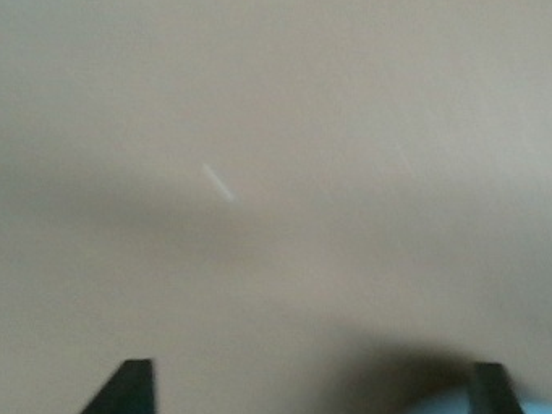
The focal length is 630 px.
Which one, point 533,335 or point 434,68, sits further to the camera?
point 533,335

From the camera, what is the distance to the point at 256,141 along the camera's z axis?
0.25 m

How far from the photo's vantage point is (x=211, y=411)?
0.27 metres

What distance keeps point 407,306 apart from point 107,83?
151mm

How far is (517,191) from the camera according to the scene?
25.6cm

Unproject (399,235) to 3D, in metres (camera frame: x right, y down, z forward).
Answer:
(0.052, 0.012, 0.260)

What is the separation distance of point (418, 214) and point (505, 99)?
2.36 inches

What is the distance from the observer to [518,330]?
26.7 centimetres

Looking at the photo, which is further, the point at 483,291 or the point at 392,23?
the point at 483,291

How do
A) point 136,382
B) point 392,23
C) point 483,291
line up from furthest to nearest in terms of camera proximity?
point 483,291
point 392,23
point 136,382

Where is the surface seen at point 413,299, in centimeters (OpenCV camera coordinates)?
(5.9, 4.0, 26.5)

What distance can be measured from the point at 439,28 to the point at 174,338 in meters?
0.17

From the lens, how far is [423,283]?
264 millimetres

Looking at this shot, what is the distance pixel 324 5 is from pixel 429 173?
0.263ft

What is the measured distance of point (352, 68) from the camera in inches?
9.69

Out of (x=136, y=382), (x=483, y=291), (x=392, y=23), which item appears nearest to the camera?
(x=136, y=382)

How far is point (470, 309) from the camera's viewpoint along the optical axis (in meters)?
0.27

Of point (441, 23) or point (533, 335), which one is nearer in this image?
point (441, 23)

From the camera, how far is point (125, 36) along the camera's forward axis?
0.795ft

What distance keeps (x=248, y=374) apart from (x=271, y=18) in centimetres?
14.6

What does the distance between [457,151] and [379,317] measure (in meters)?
0.08

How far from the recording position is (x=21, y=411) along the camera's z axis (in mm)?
271

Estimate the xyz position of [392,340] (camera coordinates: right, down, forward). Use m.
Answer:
(0.050, 0.057, 0.268)
